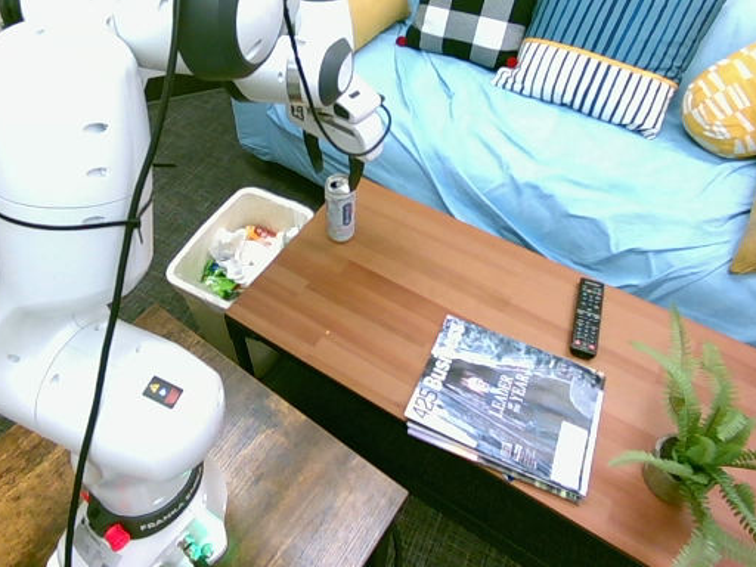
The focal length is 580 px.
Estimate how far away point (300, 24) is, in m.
0.833
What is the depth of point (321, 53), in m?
0.774
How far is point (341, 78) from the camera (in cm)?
80.1
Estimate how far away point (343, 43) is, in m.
0.809
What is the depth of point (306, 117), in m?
1.000
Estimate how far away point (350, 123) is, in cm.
90.2
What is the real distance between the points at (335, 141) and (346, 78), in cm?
17.0
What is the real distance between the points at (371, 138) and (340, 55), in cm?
16.7
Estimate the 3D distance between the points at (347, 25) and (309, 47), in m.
0.094
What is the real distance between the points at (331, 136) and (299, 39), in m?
0.214
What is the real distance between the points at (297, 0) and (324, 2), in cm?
24.2
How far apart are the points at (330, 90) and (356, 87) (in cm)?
13.2
